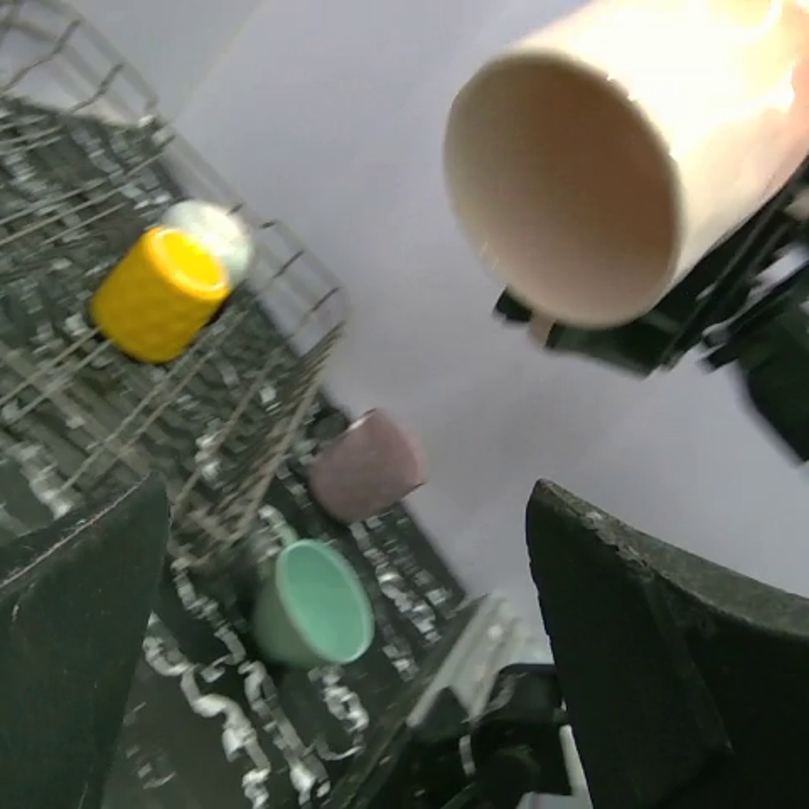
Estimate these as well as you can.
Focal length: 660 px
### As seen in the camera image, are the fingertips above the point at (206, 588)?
Yes.

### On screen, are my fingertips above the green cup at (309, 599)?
Yes.

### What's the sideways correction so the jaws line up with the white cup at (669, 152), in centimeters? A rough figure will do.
Best guess: 8 centimeters to the right.

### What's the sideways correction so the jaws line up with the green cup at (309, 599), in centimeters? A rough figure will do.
Best guess: 3 centimeters to the left.

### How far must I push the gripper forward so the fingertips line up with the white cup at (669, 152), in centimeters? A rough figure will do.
Roughly 7 centimeters ahead of the tips.

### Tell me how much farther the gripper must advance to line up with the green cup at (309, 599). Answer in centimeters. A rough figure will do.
The green cup at (309, 599): 14 centimeters.

